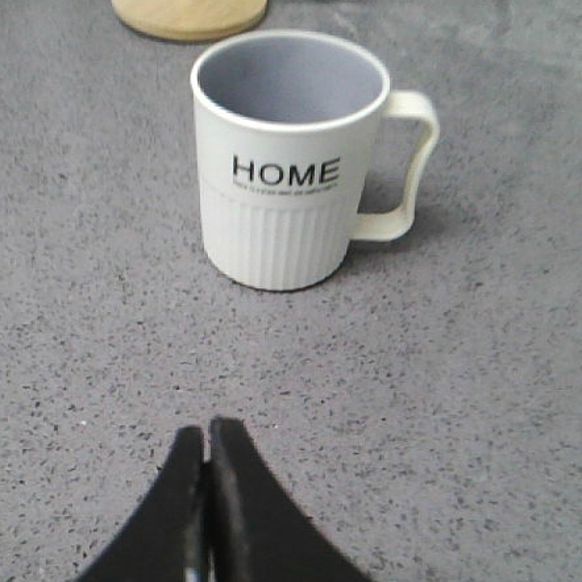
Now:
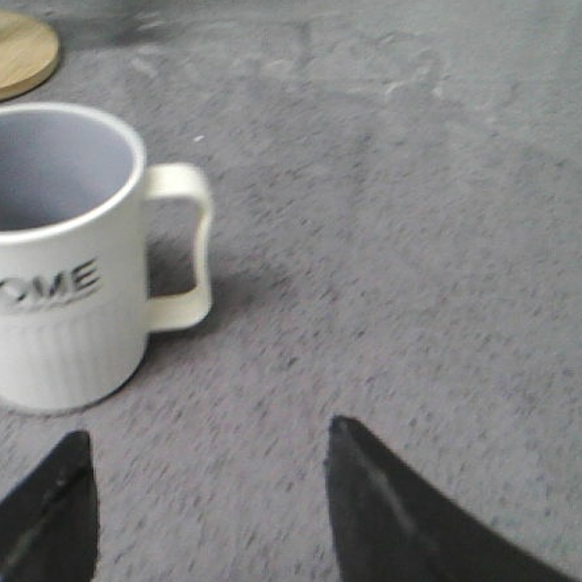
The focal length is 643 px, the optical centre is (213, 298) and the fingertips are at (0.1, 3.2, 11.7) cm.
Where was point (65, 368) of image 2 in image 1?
[289, 252]
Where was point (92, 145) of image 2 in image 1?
[338, 70]
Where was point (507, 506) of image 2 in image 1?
out of view
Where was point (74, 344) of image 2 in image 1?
[303, 232]
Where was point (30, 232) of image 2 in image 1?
[297, 125]
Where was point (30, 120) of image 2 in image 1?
[289, 44]
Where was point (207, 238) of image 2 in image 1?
[424, 160]
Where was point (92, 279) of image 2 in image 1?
[334, 176]
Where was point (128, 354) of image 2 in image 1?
[336, 253]
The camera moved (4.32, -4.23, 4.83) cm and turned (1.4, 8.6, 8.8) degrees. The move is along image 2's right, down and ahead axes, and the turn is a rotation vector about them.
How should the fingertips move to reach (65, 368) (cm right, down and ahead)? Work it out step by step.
Match in image 1: (289, 252)
Lens distortion: small
Corrected for the turn = (289, 252) rotated by (-1.4, -8.6, -8.8) degrees = (186, 264)
Disparity in x = 186 - 65 = 121 px
Pixels from centre = 186 - 213 = -27 px
Depth = (focal length * move right - pixels from centre * move ahead) / disparity = (643 * 4.32 - (-27) * 4.83) / 121 = (2777.76 - (-130.41)) / 121 = 2908.17 / 121 = 24.0 cm
Right of the camera = (x - centre x) * depth / focal length = (65 - 213) * 24.0 / 643 = -5.5 cm
Down from the camera = (y - centre y) * depth / focal length = (368 - 298) * 24.0 / 643 = 2.6 cm
From the fingertips = (right, down, depth) - fingertips = (-5.5, 2.6, 24.0) - (0.1, 3.2, 11.7) = (-5.6, -0.6, 12.3) cm
Would closing now pinch that exact spot? no
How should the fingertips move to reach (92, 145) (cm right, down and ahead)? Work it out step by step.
Match in image 1: (338, 70)
Lens distortion: small
Corrected for the turn = (338, 70) rotated by (-1.4, -8.6, -8.8) degrees = (206, 82)
Disparity in x = 206 - 92 = 114 px
Pixels from centre = 206 - 213 = -7 px
Depth = (focal length * move right - pixels from centre * move ahead) / disparity = (643 * 4.32 - (-7) * 4.83) / 114 = (2777.76 - (-33.81)) / 114 = 2811.57 / 114 = 24.7 cm
Right of the camera = (x - centre x) * depth / focal length = (92 - 213) * 24.7 / 643 = -4.6 cm
Down from the camera = (y - centre y) * depth / focal length = (145 - 298) * 24.7 / 643 = -5.9 cm
From the fingertips = (right, down, depth) - fingertips = (-4.6, -5.9, 24.7) - (0.1, 3.2, 11.7) = (-4.7, -9.1, 13.0) cm
Would closing now pinch that exact spot? no
